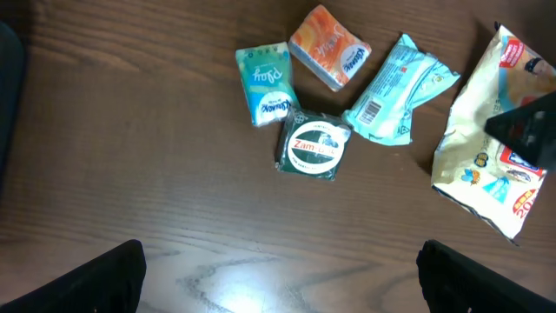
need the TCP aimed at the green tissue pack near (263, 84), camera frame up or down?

up

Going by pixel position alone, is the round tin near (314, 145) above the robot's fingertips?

yes

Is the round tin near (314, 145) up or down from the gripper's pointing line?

down

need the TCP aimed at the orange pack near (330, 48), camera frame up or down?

up

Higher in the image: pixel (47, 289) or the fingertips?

the fingertips

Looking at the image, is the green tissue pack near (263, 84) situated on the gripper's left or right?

left

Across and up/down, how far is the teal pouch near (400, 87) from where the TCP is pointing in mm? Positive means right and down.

+123, -9

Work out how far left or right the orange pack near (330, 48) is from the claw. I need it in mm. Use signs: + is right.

+51

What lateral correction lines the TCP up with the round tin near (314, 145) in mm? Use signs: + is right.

+34

